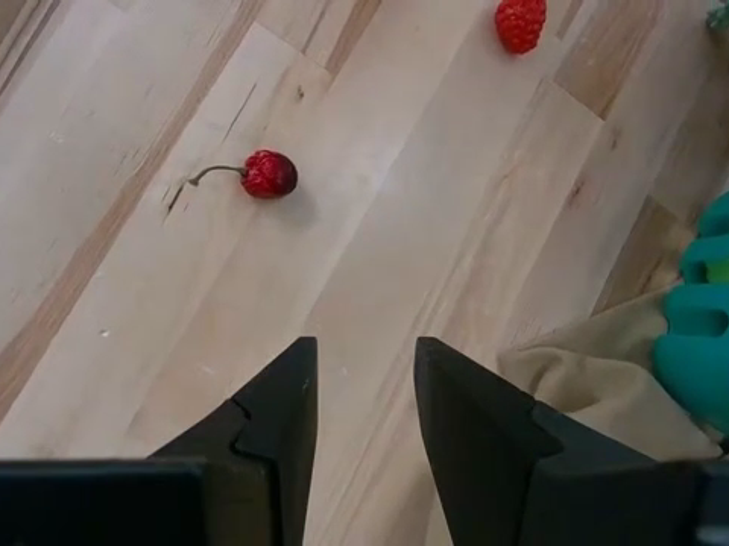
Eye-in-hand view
| the stem located at (220, 169) distance from viewpoint | 210 mm |
| distance between the stem located at (220, 169) and point (160, 161) | 25 mm |
| point (304, 32) ↔ point (644, 396) distance | 234 mm |
| point (304, 32) vs point (15, 155) nearer camera | point (15, 155) |
